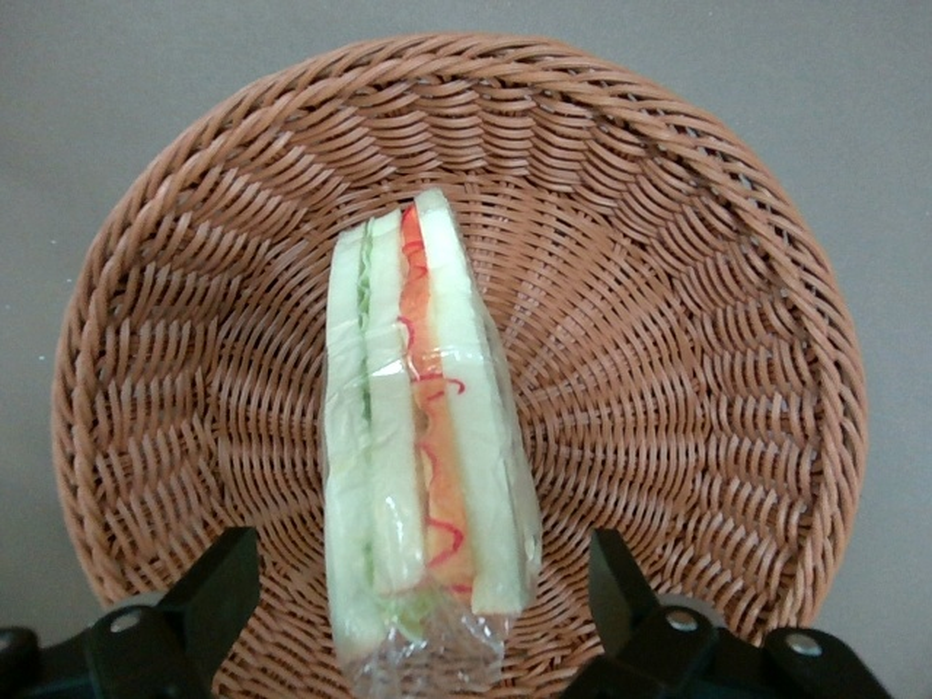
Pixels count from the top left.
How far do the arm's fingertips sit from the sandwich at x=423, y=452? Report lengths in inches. 1.4
